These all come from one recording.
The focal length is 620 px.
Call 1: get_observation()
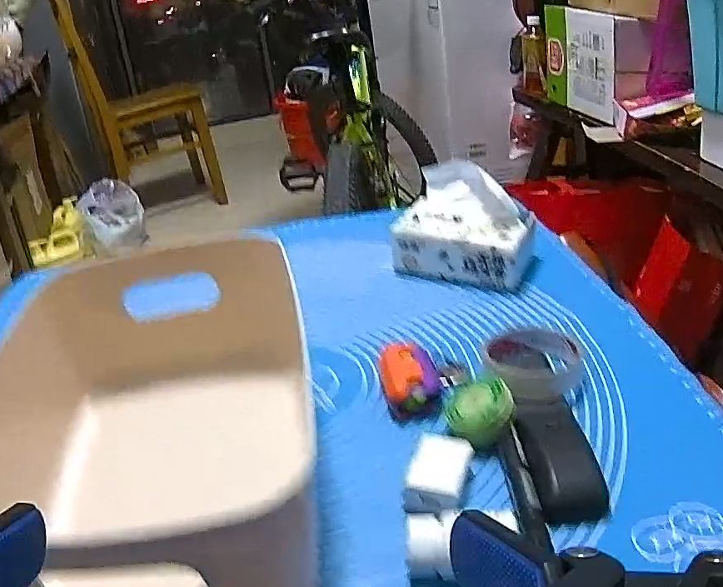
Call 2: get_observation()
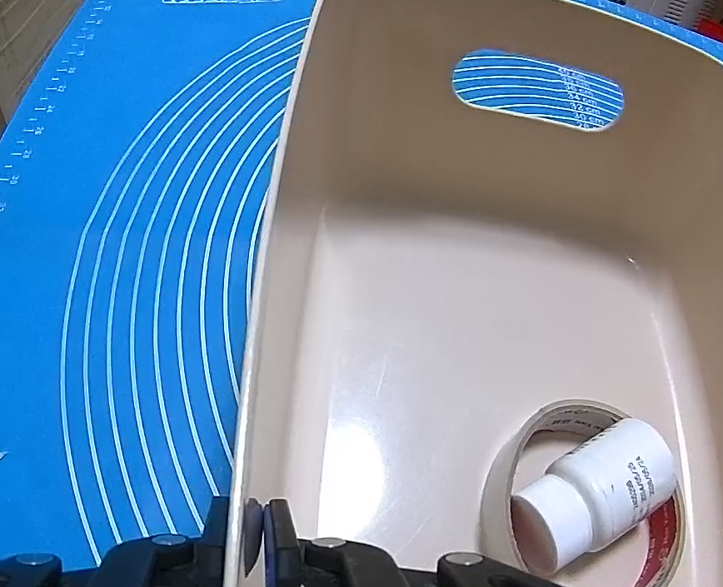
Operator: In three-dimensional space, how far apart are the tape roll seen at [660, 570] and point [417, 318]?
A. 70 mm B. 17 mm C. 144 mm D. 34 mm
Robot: C. 144 mm
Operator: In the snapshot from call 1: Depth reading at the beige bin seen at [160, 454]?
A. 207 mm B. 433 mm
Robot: B. 433 mm
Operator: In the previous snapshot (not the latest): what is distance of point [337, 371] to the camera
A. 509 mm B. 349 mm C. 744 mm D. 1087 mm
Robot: A. 509 mm
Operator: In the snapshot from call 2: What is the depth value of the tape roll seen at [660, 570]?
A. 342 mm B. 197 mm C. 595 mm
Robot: B. 197 mm
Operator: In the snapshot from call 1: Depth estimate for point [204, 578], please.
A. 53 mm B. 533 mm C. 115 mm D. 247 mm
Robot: D. 247 mm
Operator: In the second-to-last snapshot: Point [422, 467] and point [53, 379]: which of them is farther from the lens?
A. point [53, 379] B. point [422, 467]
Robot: A. point [53, 379]
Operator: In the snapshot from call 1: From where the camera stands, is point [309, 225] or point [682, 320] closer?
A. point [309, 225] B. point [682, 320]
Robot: A. point [309, 225]
